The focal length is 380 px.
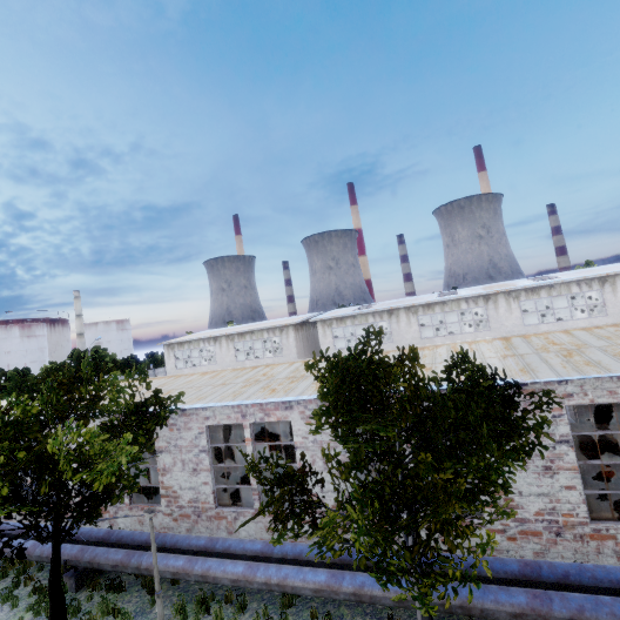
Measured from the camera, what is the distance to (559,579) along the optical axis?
8.82 meters

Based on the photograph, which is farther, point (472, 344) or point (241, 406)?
point (472, 344)

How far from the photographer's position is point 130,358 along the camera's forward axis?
71.8 meters

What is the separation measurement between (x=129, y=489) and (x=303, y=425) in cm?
562

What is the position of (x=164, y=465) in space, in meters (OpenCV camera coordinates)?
(-5.93, 6.33, 15.52)

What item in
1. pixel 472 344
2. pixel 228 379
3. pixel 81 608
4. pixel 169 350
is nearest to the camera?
pixel 81 608

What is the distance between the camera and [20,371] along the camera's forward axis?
53.6 m

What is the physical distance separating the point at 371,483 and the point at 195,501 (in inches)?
471

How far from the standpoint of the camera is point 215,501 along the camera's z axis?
14.8 m

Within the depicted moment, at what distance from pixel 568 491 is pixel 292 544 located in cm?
781

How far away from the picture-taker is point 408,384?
6.54m

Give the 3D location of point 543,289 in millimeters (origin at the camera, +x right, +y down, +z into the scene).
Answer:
(18415, -1626, 30182)

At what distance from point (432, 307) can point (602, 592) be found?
25.7 meters

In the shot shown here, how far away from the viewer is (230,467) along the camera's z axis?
18.0 m

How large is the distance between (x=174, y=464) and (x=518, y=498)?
1217 centimetres

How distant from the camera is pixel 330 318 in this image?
36316 mm

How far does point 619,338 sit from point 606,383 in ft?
13.0

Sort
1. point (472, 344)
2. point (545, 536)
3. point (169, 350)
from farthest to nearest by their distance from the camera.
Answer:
point (169, 350)
point (472, 344)
point (545, 536)

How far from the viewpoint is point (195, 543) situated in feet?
40.4

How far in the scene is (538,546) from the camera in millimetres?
10981

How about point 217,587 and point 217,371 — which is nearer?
point 217,587

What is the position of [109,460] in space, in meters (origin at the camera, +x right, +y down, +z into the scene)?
(-4.60, 3.46, 8.70)
